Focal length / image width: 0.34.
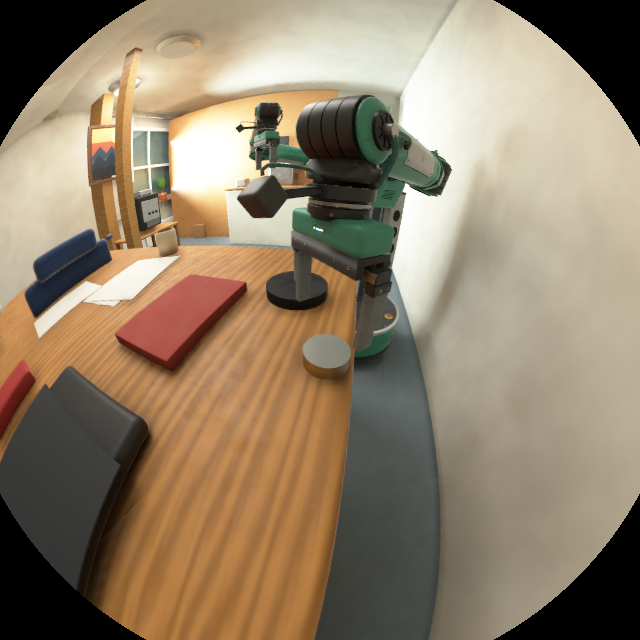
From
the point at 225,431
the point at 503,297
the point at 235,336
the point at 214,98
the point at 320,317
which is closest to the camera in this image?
the point at 225,431

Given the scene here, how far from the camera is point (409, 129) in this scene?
1783 mm

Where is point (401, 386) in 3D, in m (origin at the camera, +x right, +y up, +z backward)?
(0.476, -0.389, -1.183)

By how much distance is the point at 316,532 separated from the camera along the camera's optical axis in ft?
0.46

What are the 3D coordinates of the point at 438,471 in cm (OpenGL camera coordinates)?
(55.6, -71.0, -75.1)

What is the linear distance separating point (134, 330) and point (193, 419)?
0.23 m

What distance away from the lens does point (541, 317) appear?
395 millimetres

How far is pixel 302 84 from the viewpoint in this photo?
196.2 cm

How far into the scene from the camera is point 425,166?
0.754 ft

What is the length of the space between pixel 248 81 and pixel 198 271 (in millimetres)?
3603

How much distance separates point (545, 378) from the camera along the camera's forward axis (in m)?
0.35

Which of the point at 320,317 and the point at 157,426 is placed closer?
the point at 157,426

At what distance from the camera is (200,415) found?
23.3 cm

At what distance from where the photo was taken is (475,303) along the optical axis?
2.564 ft

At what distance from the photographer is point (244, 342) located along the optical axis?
0.35m

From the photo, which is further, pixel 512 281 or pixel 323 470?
pixel 512 281

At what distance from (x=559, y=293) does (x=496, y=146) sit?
689mm

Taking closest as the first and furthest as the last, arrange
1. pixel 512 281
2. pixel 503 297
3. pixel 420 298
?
pixel 512 281 < pixel 503 297 < pixel 420 298

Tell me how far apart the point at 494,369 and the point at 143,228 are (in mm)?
2774

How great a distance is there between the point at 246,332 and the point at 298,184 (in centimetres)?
317.4

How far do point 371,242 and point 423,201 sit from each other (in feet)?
6.01

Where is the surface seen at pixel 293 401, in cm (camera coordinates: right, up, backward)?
(-3.4, -10.5, -26.8)

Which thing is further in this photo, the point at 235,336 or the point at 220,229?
the point at 220,229
